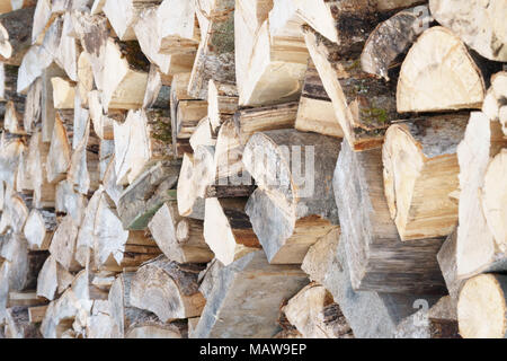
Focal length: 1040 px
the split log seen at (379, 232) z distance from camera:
122.5 centimetres
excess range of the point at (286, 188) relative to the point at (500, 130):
32.9 centimetres
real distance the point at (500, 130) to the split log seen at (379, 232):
23.3 centimetres
